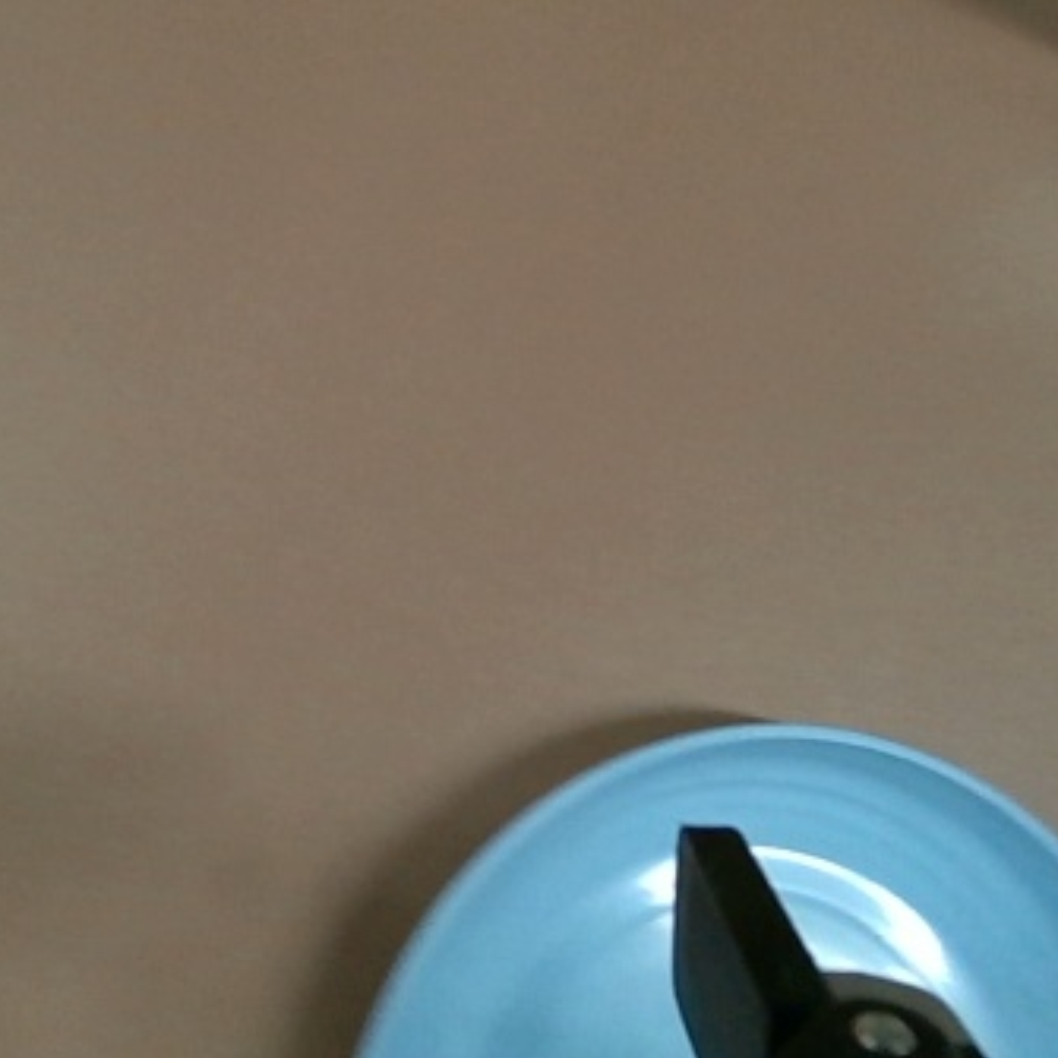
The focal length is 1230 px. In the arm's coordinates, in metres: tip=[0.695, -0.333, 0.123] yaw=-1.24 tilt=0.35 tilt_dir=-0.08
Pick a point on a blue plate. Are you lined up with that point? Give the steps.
Blue plate: at (522, 1012)
Where the gripper would land: (278, 806)
Offset right in the image ≈ 0.056 m
Offset up in the image ≈ -0.047 m
Image right, in the arm's axes = (cos(yaw), sin(yaw)) = (cos(-1.24), sin(-1.24)) = (0.325, -0.946)
Image up, in the arm's axes = (-sin(yaw), cos(yaw)) = (0.946, 0.325)
Move = offset right · image right + offset up · image up = 0.056 · (0.325, -0.946) + (-0.047) · (0.946, 0.325) = (-0.026, -0.068) m
New position = tip + move = (0.695, -0.333) + (-0.026, -0.068) = (0.669, -0.401) m
Length of the move = √((-0.026)² + (-0.068)²) = 0.073 m
Lined up (within 0.02 m)? 0.073 ≥ 0.02, so no
